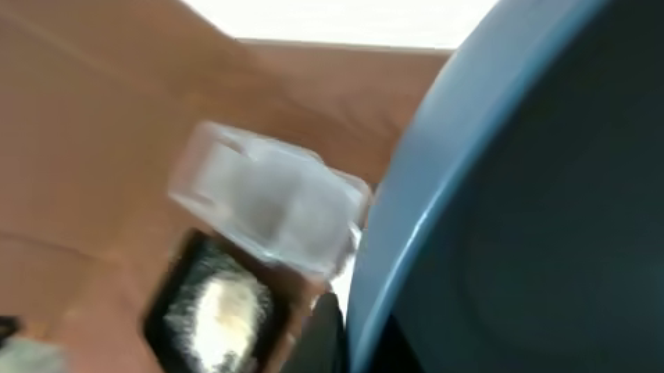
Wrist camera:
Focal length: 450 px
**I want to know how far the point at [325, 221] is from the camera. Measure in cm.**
60.3 cm.

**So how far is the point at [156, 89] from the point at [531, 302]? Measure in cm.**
102.6 cm.

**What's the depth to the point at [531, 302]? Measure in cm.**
13.7 cm.

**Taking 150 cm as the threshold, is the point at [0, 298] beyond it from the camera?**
No.

